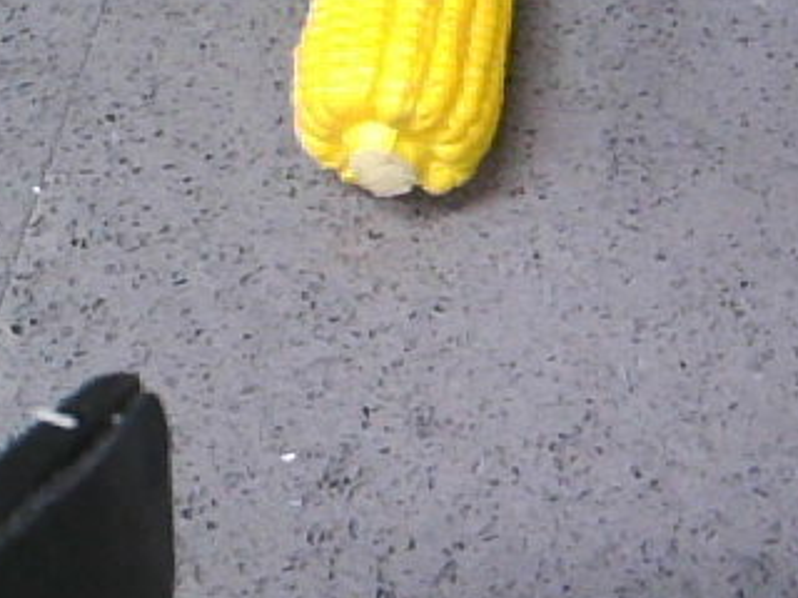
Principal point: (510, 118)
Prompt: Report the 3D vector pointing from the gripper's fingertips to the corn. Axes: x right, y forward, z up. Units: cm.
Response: -2.7, 17.0, 5.7

